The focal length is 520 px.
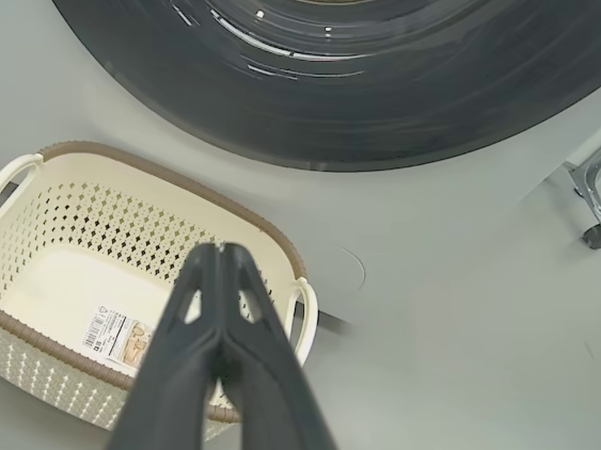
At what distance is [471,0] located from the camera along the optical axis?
16.83 inches

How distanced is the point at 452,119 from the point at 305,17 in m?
0.156

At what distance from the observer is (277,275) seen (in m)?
0.558

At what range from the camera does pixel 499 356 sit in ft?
2.834

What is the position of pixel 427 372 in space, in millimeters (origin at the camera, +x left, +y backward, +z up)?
(-174, -761, -207)

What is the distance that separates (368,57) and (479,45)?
8.5 centimetres

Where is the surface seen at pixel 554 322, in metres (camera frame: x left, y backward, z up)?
(-0.454, -1.008, -0.176)

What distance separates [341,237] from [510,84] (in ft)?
0.790

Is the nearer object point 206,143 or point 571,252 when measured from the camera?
point 206,143

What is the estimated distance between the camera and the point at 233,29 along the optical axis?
16.94 inches

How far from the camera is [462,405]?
0.755 m

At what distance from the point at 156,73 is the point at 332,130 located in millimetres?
159

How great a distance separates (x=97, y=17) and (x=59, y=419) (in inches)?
14.67

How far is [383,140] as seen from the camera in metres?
0.456

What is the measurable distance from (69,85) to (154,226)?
0.180 meters

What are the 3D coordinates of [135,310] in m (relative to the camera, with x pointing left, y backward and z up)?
(0.191, -0.578, -0.099)

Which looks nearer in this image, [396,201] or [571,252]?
[396,201]

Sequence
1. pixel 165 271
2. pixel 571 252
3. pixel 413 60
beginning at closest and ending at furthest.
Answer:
pixel 413 60 → pixel 165 271 → pixel 571 252

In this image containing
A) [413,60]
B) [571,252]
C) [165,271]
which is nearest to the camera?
[413,60]

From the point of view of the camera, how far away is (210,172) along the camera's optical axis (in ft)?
1.779

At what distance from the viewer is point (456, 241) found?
587 mm

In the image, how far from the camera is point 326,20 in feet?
1.519
